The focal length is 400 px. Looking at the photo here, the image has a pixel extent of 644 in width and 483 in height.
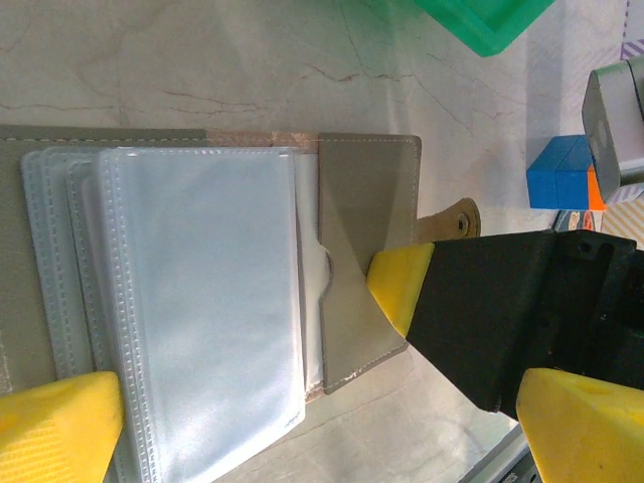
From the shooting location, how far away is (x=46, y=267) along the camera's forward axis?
9.0cm

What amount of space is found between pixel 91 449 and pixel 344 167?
0.390 feet

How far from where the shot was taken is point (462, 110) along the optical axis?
21.8cm

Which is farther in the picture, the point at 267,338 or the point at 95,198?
the point at 267,338

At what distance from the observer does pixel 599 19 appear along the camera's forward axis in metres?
0.373

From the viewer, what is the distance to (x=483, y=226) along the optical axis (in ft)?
0.821

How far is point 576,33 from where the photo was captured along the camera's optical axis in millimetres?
334

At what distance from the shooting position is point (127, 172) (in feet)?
0.290

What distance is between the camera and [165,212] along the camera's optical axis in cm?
9.6

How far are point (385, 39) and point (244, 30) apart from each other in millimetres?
73

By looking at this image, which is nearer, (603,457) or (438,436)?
(603,457)

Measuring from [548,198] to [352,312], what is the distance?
20.6cm

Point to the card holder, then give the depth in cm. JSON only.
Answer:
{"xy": [367, 201], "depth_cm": 16.7}

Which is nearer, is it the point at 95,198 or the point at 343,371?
the point at 95,198

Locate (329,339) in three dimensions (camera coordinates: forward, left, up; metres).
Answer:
(0.161, -0.005, -0.039)

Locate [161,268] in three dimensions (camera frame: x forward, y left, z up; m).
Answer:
(0.094, 0.037, -0.006)

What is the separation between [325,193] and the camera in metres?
0.150

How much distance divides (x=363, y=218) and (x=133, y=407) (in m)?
0.108
